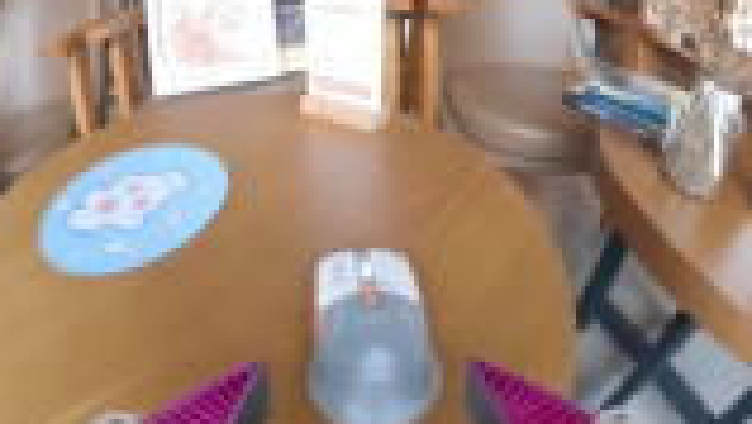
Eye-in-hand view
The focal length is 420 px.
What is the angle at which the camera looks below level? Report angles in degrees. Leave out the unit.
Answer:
39
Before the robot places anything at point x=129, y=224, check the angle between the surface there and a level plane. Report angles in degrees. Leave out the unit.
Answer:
1
